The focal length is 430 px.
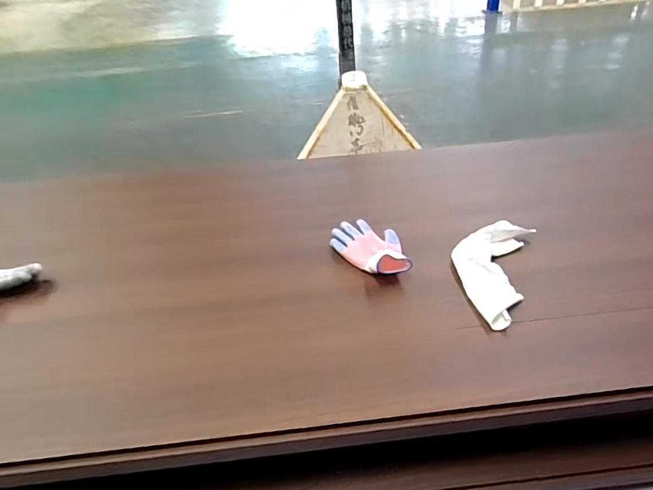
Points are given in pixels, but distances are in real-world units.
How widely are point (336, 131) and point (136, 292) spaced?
78.9cm

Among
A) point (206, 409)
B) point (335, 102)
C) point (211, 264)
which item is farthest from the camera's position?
point (335, 102)

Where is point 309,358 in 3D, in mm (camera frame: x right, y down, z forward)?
(-44, 314, 1193)

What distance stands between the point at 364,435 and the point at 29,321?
0.656 metres

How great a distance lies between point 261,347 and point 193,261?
0.304 m

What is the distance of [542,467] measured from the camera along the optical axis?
706 millimetres

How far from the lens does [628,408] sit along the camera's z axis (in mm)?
712

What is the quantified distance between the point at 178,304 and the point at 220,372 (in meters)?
0.204

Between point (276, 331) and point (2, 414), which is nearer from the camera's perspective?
point (2, 414)

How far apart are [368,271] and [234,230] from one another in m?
0.603

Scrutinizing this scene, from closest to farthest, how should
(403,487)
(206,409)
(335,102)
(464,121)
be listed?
1. (403,487)
2. (206,409)
3. (335,102)
4. (464,121)

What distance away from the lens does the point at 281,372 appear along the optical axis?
3.842 ft

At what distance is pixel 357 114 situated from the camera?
143.1 cm

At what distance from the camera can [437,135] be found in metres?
2.131

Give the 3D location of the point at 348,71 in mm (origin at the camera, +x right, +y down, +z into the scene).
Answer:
(81, -621, 1526)

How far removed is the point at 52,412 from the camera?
0.883 meters

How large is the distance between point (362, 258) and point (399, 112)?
1.825 metres

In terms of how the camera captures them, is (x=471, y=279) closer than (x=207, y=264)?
Yes

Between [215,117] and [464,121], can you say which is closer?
[464,121]

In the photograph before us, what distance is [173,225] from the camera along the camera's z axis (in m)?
1.224

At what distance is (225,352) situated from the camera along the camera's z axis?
1.156 m

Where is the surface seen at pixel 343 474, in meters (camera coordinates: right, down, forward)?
(0.030, 0.390, 0.725)

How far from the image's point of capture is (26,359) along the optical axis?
0.857 metres
